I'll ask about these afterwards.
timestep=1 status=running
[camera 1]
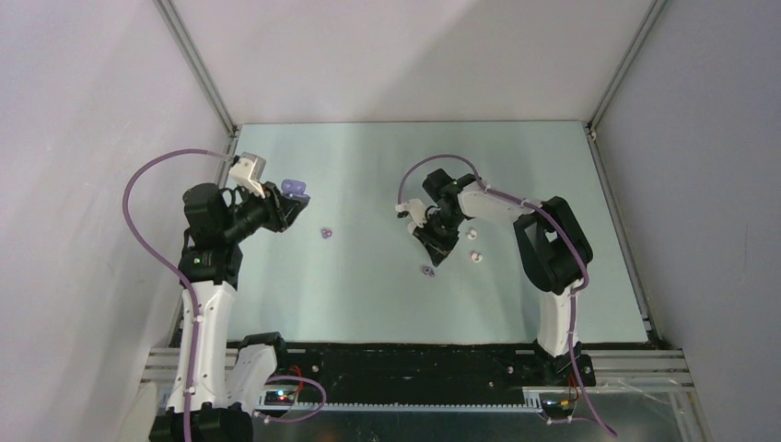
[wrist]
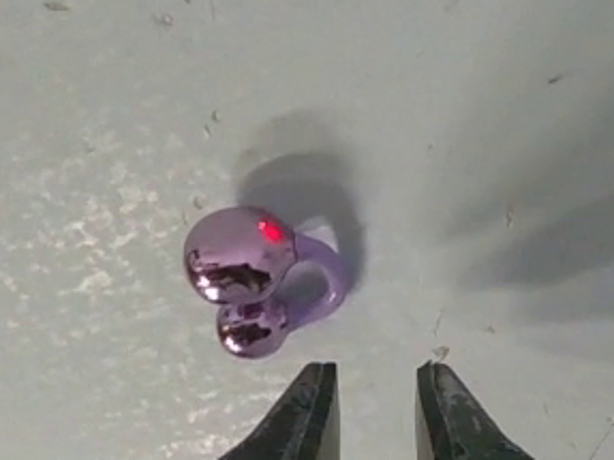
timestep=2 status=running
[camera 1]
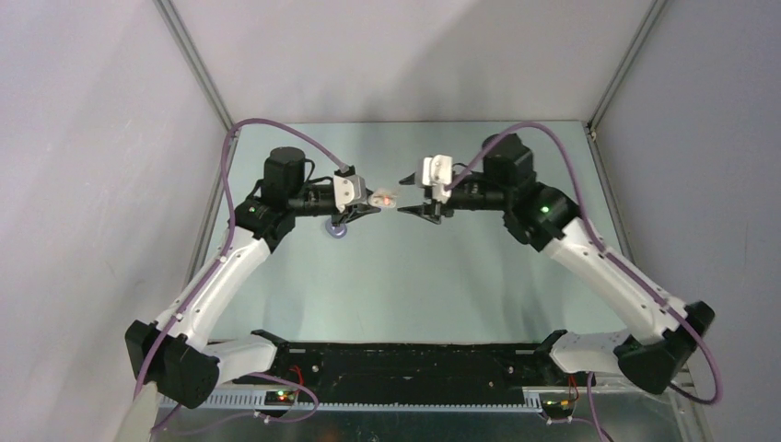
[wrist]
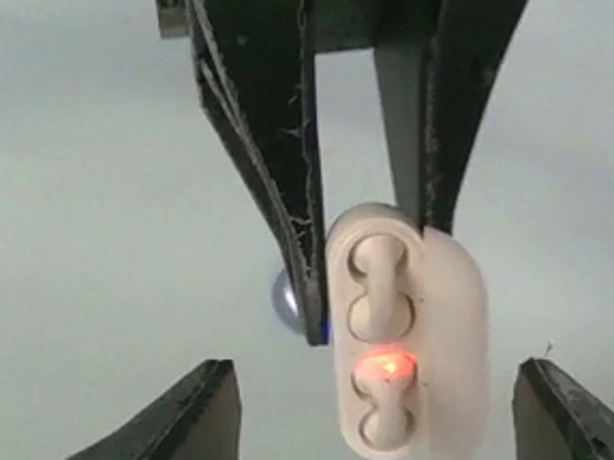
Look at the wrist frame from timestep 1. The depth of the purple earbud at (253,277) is 15.3 cm.
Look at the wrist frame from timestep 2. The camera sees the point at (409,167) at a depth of 22.0 cm.
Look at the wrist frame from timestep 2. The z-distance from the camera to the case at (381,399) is 21.6 cm.
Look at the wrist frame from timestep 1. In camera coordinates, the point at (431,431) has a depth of 11.2 cm.
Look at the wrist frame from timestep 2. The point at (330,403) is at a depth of 53.6 cm.
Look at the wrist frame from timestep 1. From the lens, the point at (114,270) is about 18.3 cm away.
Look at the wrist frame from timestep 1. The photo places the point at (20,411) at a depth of 22.1 cm.
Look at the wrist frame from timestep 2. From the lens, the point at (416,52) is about 20.6 cm away.
